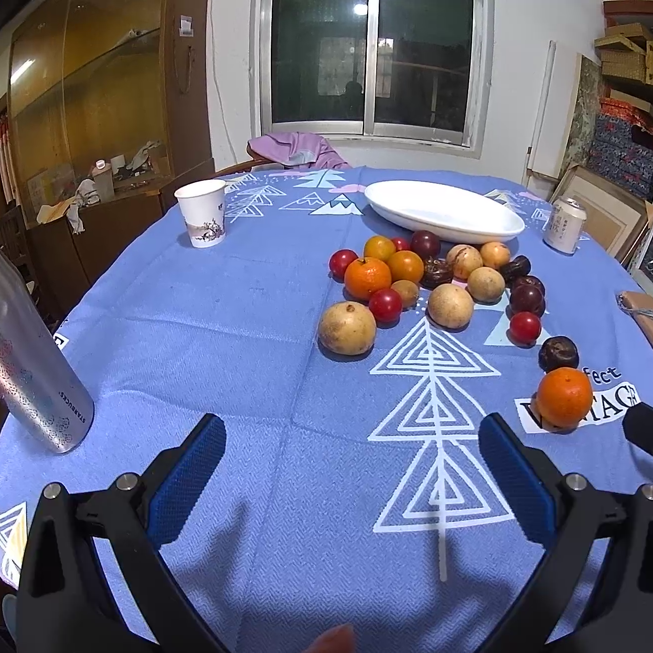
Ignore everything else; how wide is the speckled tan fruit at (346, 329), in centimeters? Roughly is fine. About 4 cm, judging by the image.
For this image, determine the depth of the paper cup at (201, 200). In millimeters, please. Maybe 342 mm.
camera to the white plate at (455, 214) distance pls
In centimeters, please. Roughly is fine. Somewhere near 49 cm.
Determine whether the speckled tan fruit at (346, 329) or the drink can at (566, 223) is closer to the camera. The speckled tan fruit, it seems.
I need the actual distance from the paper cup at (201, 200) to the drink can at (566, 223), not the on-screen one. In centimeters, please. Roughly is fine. 55 cm or so.
